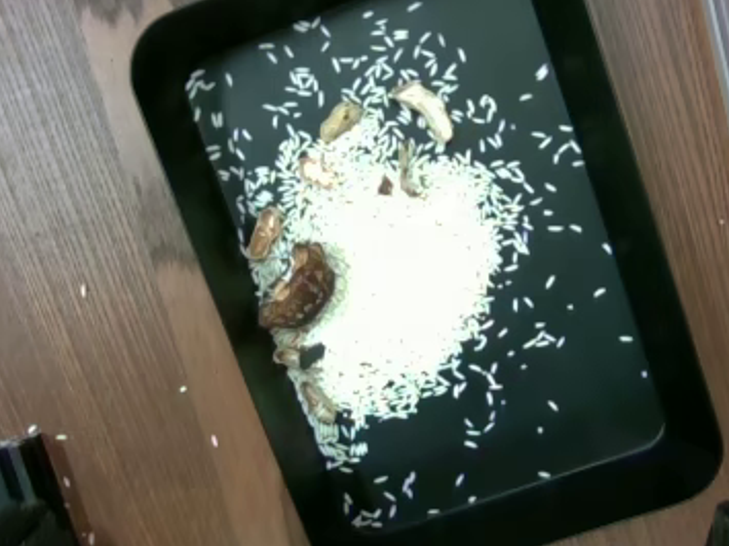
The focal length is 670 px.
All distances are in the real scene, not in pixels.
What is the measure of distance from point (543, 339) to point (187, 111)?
20.0cm

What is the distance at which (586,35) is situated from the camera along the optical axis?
27.3 centimetres

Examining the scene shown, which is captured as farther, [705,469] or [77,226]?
[77,226]

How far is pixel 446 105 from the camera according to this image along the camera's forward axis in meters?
0.310

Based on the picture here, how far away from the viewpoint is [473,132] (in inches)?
12.23

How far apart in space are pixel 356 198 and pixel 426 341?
0.076 meters

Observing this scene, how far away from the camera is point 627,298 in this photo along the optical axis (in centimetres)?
31.2

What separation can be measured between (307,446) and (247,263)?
94mm

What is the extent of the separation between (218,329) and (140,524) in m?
0.112

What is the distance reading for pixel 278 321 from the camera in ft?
1.009

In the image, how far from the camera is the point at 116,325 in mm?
334

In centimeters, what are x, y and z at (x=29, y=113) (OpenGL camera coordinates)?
(-16.1, 7.6, -32.8)

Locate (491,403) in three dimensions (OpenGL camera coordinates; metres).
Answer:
(0.062, -0.064, -0.321)

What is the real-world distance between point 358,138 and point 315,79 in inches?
1.33

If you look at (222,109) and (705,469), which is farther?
(222,109)

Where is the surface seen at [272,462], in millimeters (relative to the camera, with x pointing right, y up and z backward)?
(-46, -96, -334)

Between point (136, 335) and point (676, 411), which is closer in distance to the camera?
point (676, 411)

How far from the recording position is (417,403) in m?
0.324

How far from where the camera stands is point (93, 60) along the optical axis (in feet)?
1.061

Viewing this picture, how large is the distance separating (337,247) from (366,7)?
0.111 metres

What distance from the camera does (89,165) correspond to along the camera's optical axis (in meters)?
0.328
